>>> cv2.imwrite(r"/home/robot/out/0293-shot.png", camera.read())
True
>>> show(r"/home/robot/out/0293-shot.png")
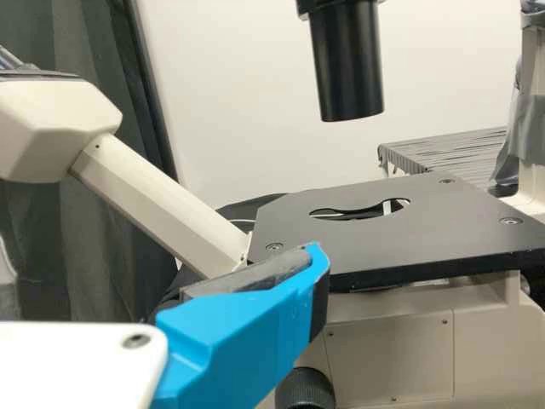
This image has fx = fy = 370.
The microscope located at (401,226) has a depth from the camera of 269mm.
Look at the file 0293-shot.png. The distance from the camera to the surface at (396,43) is 981mm.
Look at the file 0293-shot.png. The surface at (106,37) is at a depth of 1130mm.
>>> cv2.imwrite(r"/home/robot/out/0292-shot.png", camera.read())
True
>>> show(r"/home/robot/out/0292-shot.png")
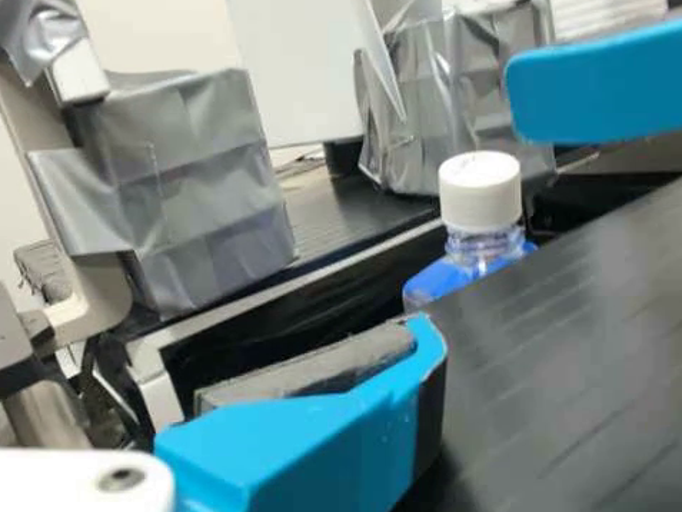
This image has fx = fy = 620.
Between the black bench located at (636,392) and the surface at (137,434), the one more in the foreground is the black bench located at (636,392).
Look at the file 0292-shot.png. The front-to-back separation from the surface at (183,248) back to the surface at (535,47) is 86mm.
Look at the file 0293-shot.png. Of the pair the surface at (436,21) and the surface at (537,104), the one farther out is the surface at (436,21).
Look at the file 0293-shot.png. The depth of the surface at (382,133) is 1053mm.
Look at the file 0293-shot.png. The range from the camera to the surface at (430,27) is 960mm.
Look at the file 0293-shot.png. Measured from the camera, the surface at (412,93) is 1013mm away.
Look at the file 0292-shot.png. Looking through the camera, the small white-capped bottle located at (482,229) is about 311mm away.
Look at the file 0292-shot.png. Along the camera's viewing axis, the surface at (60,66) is 267mm out.
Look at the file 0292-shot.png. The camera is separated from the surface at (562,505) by 134mm.
